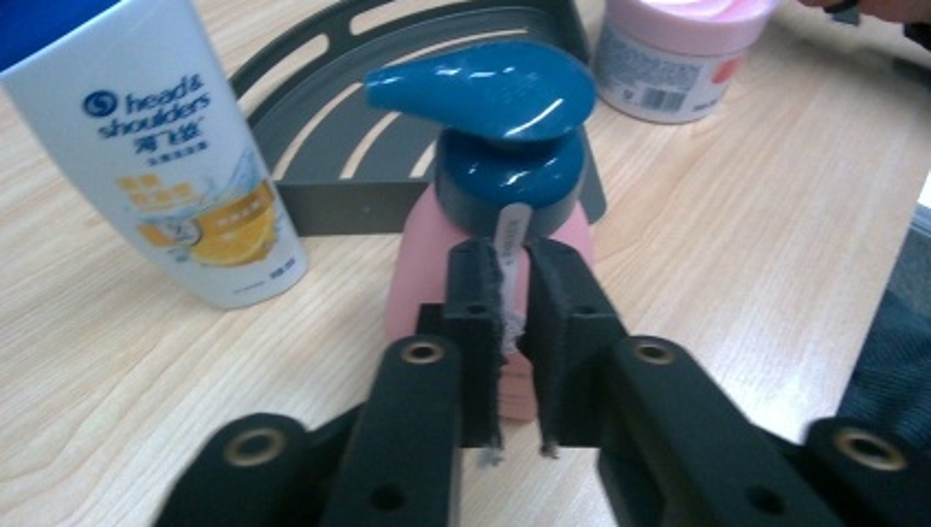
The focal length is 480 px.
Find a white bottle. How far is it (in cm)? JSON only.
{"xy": [115, 84], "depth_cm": 13.2}
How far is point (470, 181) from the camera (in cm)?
10.7
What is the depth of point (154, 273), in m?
0.243
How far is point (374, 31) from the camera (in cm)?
35.0
